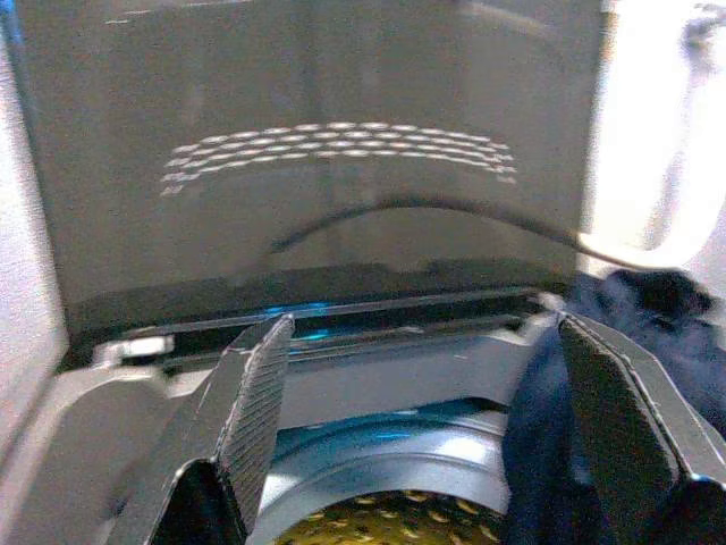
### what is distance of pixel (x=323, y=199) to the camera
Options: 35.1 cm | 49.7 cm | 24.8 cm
35.1 cm

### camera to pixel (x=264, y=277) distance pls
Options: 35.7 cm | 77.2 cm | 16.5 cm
35.7 cm

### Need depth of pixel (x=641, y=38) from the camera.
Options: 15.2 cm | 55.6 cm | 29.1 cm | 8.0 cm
55.6 cm

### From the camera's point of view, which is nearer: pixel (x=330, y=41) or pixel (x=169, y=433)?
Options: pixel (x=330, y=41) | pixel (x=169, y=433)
pixel (x=169, y=433)

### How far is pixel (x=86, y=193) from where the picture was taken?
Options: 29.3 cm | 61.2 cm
29.3 cm

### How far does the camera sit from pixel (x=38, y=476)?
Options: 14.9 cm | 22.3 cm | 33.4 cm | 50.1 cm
22.3 cm

